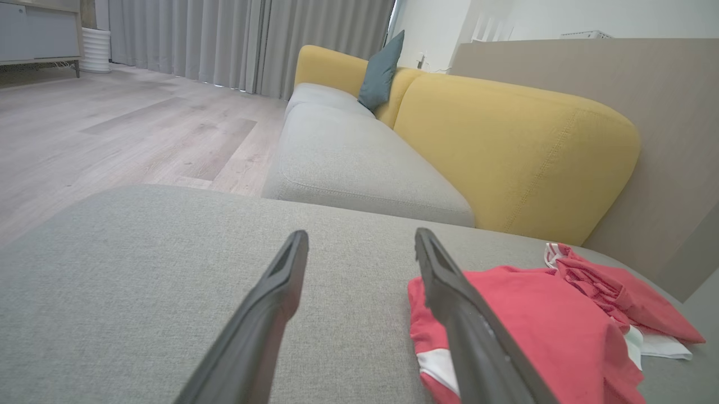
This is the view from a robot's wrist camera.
The distance separating the point at x=546, y=100 and the garment at x=539, y=331 is roughly 0.69 m.
In this photo, of the point at x=546, y=100 and the garment at x=539, y=331, the more distant one is the point at x=546, y=100.
The point at x=444, y=46 and the point at x=254, y=72 differ in depth, and the closer of them is the point at x=444, y=46.
The scene depth at the point at x=230, y=285 is 0.26 m.
The distance separating the point at x=444, y=46 and the point at x=364, y=336 is roughly 2.11 m.
The distance from the point at x=208, y=36 to the point at x=254, y=72 is 0.59 m.
